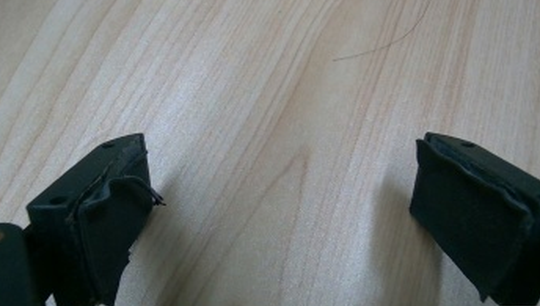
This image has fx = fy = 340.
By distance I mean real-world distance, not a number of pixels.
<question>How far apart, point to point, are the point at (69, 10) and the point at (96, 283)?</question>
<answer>11.6 centimeters</answer>
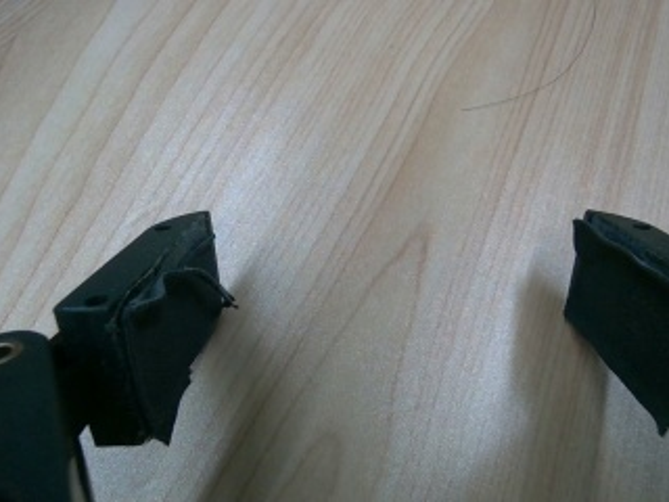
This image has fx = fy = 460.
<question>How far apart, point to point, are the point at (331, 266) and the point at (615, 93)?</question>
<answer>9.4 centimeters</answer>
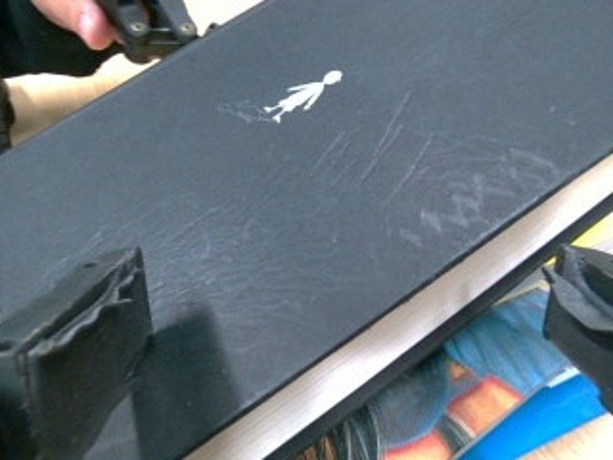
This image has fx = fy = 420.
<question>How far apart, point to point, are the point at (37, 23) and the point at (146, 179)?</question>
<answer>19.8 centimeters</answer>
